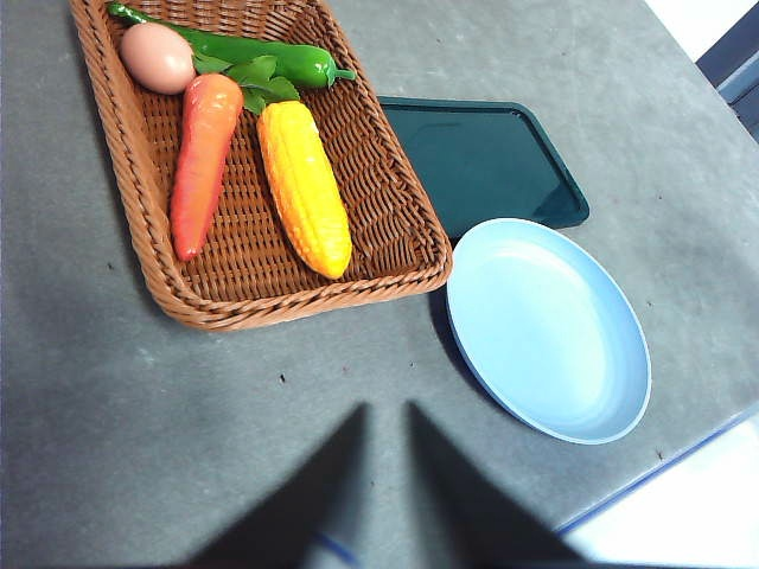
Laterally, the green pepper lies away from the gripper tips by 2.4 in left.
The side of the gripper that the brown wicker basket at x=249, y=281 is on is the left.
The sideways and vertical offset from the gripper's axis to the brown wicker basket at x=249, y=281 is 3.6 in left and 2.0 in down.
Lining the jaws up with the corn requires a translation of 2.5 in left and 0.8 in up.
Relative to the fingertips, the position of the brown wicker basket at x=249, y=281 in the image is higher.
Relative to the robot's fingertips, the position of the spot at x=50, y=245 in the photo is higher.
